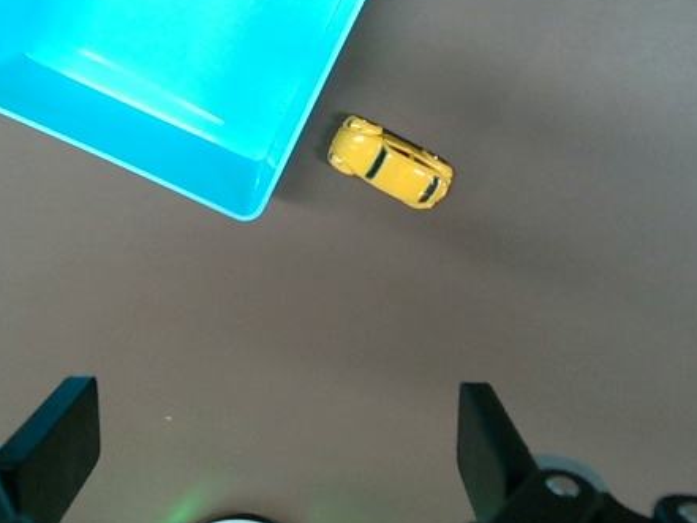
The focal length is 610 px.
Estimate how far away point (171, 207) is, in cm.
54.8
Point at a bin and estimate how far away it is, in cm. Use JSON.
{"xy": [116, 131], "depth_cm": 46.7}
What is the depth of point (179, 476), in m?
0.653
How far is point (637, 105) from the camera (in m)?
0.507
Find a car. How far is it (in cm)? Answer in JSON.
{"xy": [391, 163], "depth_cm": 49.4}
